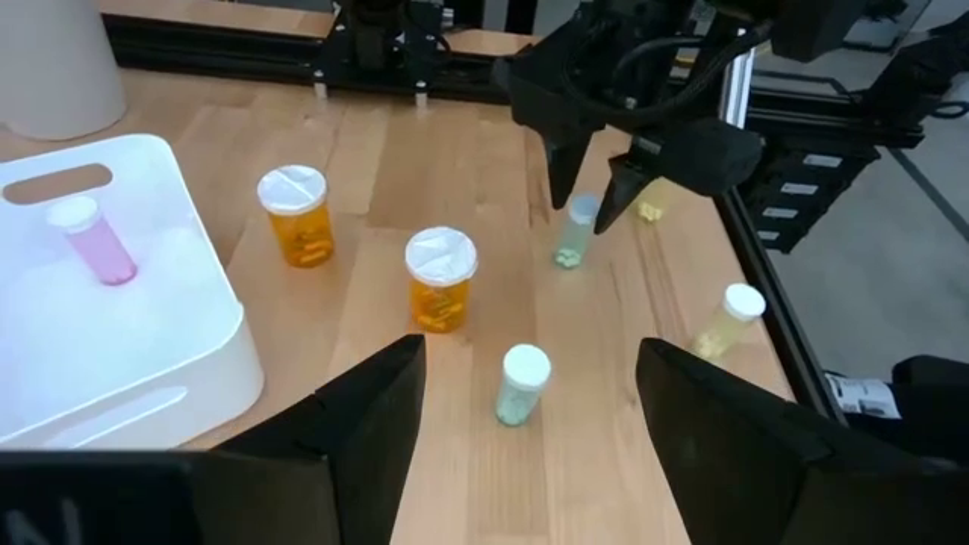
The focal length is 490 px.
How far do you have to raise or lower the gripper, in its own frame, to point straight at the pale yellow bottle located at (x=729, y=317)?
down 3.2 in
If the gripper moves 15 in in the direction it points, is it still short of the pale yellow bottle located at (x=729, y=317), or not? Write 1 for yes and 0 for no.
0
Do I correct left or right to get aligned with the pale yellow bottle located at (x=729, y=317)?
right
